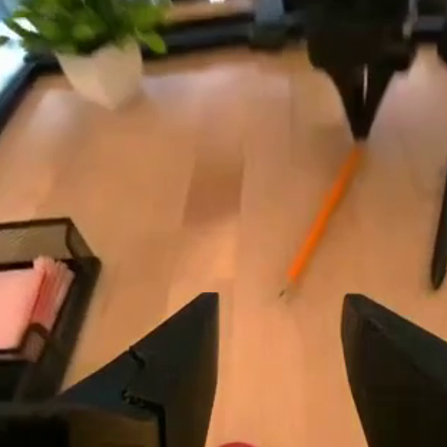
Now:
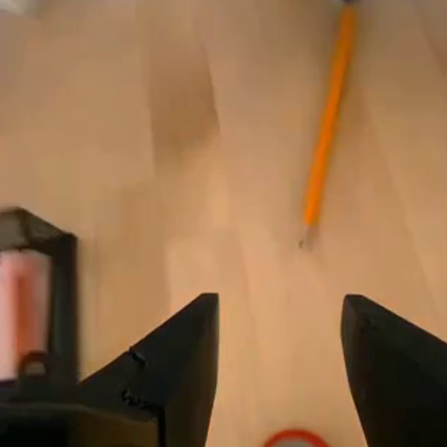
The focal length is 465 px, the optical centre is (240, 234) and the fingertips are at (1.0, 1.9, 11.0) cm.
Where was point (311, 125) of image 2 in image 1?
[312, 217]
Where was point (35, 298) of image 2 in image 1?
[51, 297]
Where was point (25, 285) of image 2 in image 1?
[47, 283]
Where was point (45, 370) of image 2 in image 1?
[43, 345]
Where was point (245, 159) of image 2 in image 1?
[254, 232]
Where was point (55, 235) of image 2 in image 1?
[86, 255]
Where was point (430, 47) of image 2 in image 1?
[412, 183]
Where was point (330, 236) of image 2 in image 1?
[308, 298]
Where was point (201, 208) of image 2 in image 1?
[209, 261]
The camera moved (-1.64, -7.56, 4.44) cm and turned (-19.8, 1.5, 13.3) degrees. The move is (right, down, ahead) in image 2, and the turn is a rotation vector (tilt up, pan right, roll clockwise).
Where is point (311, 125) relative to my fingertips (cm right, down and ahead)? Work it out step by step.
Match in image 1: (312, 217)
Lens distortion: small
With the camera's turn undone = (312, 217) rotated by (19.8, -1.5, -13.3) degrees = (279, 32)
Shift in y = 32 - 125 = -93 px
Pixels from centre = 32 - 234 = -202 px
Depth = (focal length * move down - pixels from centre * move ahead) / shift = (465 * (-7.56) - (-202) * 4.44) / (-93) = (-3515.4 - (-896.88)) / (-93) = -2618.52 / (-93) = 28.2 cm
Right of the camera = (x - centre x) * depth / focal length = (311 - 240) * 28.2 / 465 = 4.3 cm
Down from the camera = (y - centre y) * depth / focal length = (125 - 234) * 28.2 / 465 = -6.6 cm
From the fingertips = (right, down, depth) - fingertips = (4.3, -6.6, 28.2) - (1.0, 1.9, 11.0) = (3.3, -8.5, 17.2) cm
Between the fingers? no
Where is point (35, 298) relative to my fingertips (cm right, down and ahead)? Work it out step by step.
Match in image 1: (51, 297)
Lens distortion: small
With the camera's turn undone = (51, 297) rotated by (19.8, -1.5, -13.3) degrees = (38, 180)
Shift in y = 180 - 298 = -118 px
Pixels from centre = 180 - 234 = -54 px
Depth = (focal length * move down - pixels from centre * move ahead) / shift = (465 * (-7.56) - (-54) * 4.44) / (-118) = (-3515.4 - (-239.76)) / (-118) = -3275.64 / (-118) = 27.8 cm
Right of the camera: about -12.4 cm
Down from the camera: about 3.9 cm
From the fingertips = (right, down, depth) - fingertips = (-12.4, 3.9, 27.8) - (1.0, 1.9, 11.0) = (-13.4, 2.0, 16.8) cm
Between the fingers? no
